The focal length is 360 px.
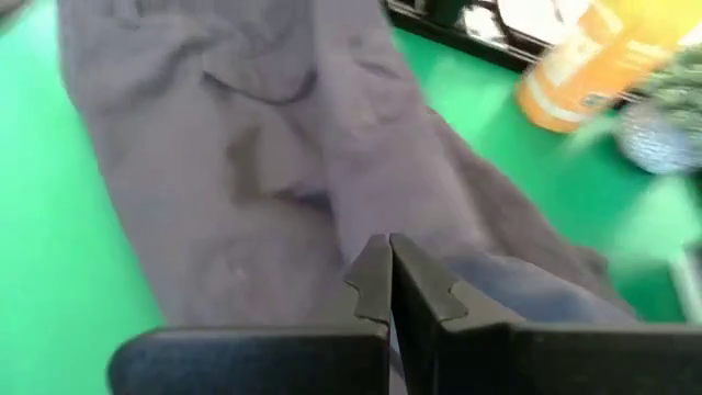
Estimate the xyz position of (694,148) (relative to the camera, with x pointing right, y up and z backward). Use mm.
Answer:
(344, 49, -352)

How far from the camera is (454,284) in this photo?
72 millimetres

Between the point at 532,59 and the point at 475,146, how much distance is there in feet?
0.586

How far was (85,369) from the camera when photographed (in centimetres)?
17.5

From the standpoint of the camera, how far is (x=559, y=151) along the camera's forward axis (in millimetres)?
388

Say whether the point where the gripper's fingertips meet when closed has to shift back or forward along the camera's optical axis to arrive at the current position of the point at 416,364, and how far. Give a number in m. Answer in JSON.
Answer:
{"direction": "back", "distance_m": 0.032}

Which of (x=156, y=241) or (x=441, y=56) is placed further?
(x=441, y=56)

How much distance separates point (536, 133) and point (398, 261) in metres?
0.374

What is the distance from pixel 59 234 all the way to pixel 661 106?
518 millimetres

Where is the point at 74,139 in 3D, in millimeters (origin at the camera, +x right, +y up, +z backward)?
(-182, 38, -235)

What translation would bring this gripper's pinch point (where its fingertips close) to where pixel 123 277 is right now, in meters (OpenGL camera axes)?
(-0.138, -0.026, -0.092)

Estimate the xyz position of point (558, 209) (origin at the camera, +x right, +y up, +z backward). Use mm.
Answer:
(202, -11, -340)

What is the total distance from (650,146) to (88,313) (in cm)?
51.3

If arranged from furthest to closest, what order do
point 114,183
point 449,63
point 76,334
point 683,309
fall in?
point 449,63, point 683,309, point 114,183, point 76,334

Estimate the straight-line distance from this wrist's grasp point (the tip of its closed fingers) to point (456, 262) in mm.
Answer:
95

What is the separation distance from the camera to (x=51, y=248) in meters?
0.198

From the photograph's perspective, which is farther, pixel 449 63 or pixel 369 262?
pixel 449 63

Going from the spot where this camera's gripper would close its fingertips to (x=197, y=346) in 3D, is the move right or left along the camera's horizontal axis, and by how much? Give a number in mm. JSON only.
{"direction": "left", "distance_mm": 25}

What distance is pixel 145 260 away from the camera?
201mm

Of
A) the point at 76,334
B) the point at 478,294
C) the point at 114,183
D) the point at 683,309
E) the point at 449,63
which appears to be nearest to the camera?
the point at 478,294

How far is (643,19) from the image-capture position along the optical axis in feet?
0.965

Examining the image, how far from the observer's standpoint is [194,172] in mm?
234

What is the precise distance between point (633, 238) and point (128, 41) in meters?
0.489

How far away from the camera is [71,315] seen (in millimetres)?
185

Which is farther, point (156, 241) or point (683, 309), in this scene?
point (683, 309)

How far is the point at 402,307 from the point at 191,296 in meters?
0.149

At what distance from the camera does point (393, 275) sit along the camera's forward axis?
0.086 m
